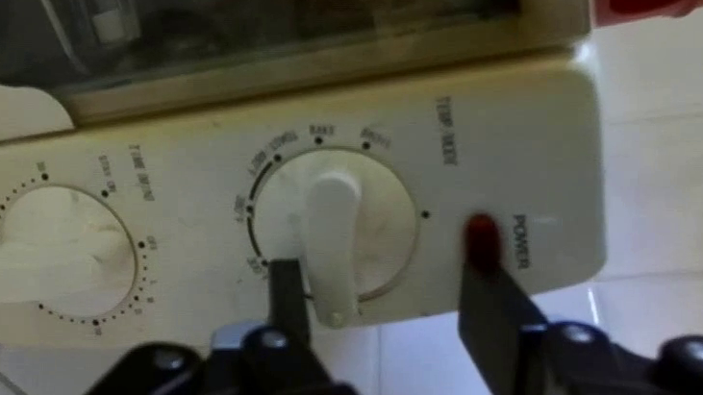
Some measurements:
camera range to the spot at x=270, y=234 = 17.1 cm
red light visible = Yes
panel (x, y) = x=201, y=233
